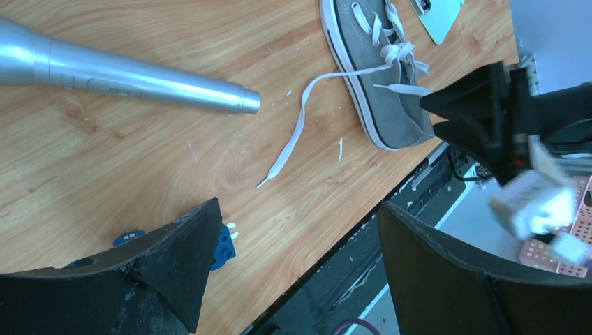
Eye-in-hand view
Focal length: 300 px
Scanning the gripper left-to-right across the camera view, does it line up with the silver microphone at (42, 59) after or before crossing where it is now?
(A) after (B) before
(B) before

Towing the silver microphone at (42, 59) and the sneaker at (362, 26) away from the lens together, is the silver microphone at (42, 59) the trailing one?
(A) yes (B) no
(A) yes

Swinging the camera to the right, is the silver microphone at (42, 59) lost from view earlier or later than the middle of the current shot?
(A) later (B) earlier
(B) earlier

